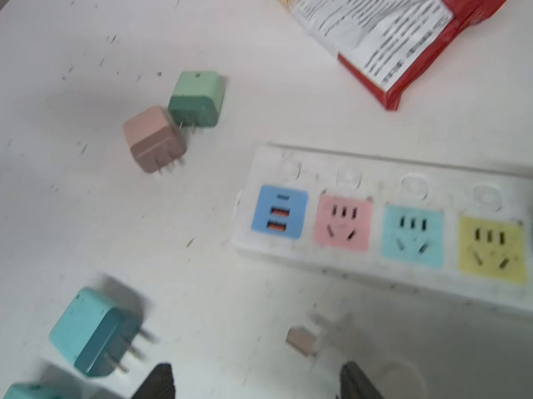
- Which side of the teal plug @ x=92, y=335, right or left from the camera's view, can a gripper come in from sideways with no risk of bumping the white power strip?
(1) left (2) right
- (1)
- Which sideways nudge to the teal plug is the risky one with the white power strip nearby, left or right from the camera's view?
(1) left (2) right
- (2)
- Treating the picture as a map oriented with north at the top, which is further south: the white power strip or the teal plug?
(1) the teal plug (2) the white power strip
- (1)
